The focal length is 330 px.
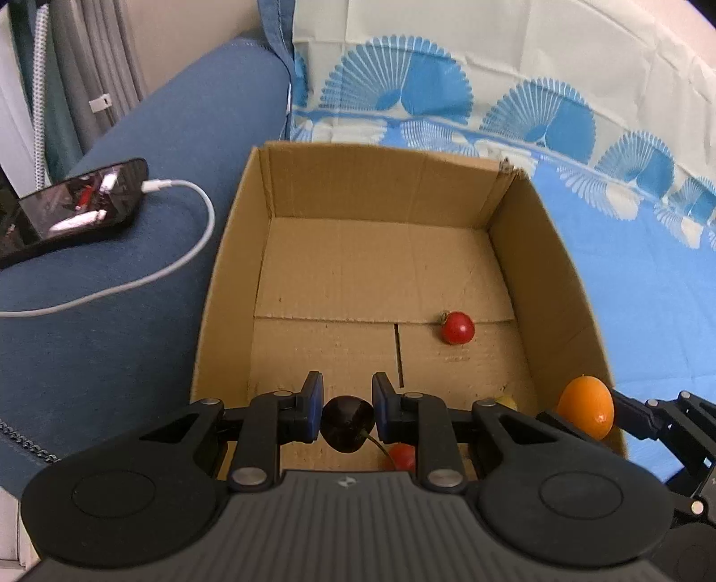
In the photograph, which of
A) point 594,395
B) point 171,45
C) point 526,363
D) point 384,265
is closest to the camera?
point 594,395

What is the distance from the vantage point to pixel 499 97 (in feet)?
1.571

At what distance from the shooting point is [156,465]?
0.056 meters

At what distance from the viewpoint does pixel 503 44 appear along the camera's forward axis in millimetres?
405

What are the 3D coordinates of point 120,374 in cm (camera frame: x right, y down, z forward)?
(-14.4, 4.8, 17.1)

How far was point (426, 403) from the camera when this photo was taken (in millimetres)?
99

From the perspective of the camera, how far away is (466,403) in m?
0.277

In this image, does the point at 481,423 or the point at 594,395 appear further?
the point at 594,395

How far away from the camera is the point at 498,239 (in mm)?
363

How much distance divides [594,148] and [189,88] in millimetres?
749

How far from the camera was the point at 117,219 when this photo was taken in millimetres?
178

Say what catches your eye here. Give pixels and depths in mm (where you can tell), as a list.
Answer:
- phone (81, 206): 181 mm
- dark cherry (347, 423): 129 mm
- red cherry tomato (457, 328): 292 mm
- white charging cable (179, 264)
- open cardboard box (563, 287): 251 mm
- red fruit (402, 457): 223 mm

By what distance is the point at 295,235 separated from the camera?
0.360m

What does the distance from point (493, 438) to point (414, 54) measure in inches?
23.14

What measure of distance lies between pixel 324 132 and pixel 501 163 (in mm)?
343

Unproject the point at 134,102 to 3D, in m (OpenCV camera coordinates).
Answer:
(-0.572, -0.523, 0.634)

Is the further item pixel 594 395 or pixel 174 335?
pixel 174 335

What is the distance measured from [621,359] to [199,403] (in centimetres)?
47.8
